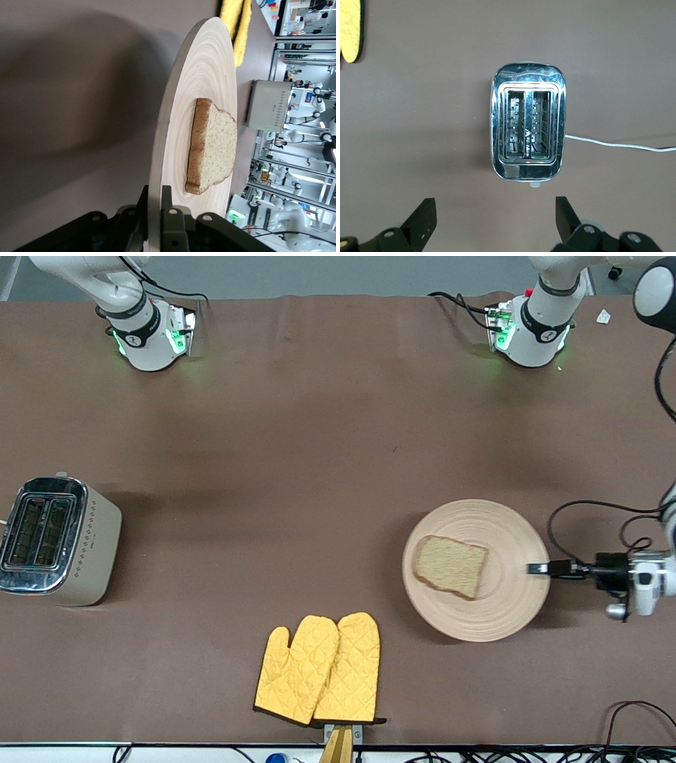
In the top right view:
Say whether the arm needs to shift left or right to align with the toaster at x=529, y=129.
right
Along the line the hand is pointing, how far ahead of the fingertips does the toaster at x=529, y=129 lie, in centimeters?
25.5
